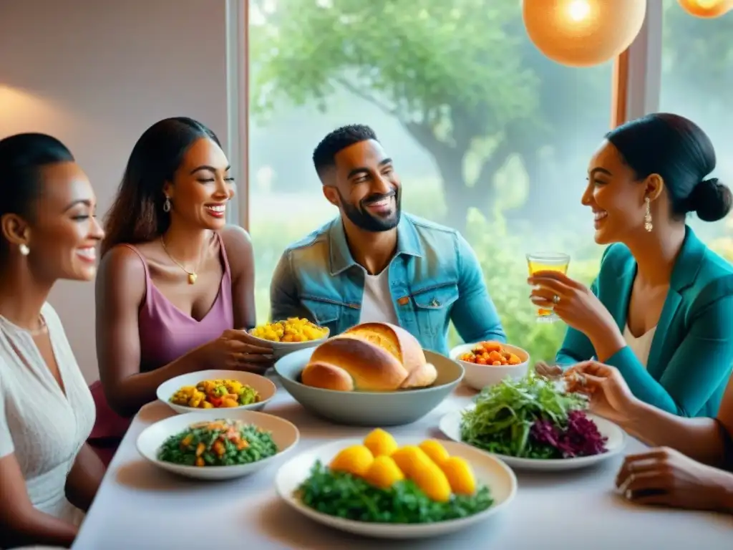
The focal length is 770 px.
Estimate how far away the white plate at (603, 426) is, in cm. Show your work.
Endpoints: (439, 430), (625, 441)
Physical size ≈ 33.5 cm
Size in pixels = √((625 − 439)² + (441 − 430)²) = 186 px
Distance from the camera = focal length × physical size / size in pixels = 770 × 33.5 / 186 = 138.7 cm
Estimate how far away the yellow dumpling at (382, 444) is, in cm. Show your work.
Endpoints: (370, 431), (391, 455)
Physical size ≈ 5.1 cm
Size in pixels = √((391 − 370)² + (455 − 431)²) = 32 px
Distance from the camera = focal length × physical size / size in pixels = 770 × 5.1 / 32 = 122.7 cm
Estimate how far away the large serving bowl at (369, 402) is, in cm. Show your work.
Endpoints: (274, 369), (464, 375)
Physical size ≈ 37.5 cm
Size in pixels = √((464 − 274)² + (375 − 369)²) = 190 px
Distance from the camera = focal length × physical size / size in pixels = 770 × 37.5 / 190 = 152.0 cm
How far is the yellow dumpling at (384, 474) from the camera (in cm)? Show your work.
Endpoints: (369, 483), (396, 463)
Physical size ≈ 4.9 cm
Size in pixels = √((396 − 369)² + (483 − 463)²) = 34 px
Distance from the camera = focal length × physical size / size in pixels = 770 × 4.9 / 34 = 111.0 cm
